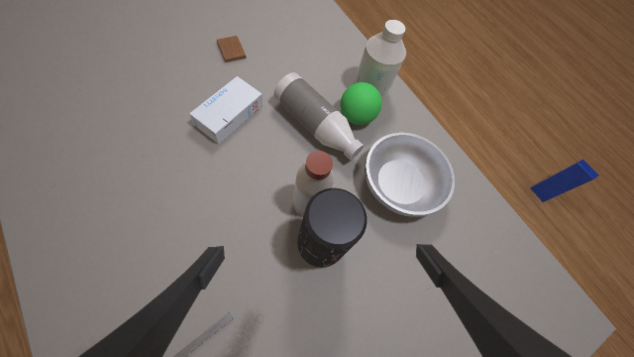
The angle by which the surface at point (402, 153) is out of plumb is 54 deg.
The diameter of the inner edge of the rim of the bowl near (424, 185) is 0.124 meters.
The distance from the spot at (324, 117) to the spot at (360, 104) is 0.060 meters.
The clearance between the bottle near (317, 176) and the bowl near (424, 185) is 0.060 meters.
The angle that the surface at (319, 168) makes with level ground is 0 deg.
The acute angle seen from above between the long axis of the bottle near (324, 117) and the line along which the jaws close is 47 deg.
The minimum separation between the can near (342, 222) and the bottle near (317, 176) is 0.007 meters.
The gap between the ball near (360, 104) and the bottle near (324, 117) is 0.008 meters.
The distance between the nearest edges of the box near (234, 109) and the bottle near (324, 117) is 0.018 meters.
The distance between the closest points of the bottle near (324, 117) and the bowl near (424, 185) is 0.012 meters.
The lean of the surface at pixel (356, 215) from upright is 90 deg.
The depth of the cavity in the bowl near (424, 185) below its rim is 0.036 meters.
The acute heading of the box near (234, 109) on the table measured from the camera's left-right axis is 53 deg.
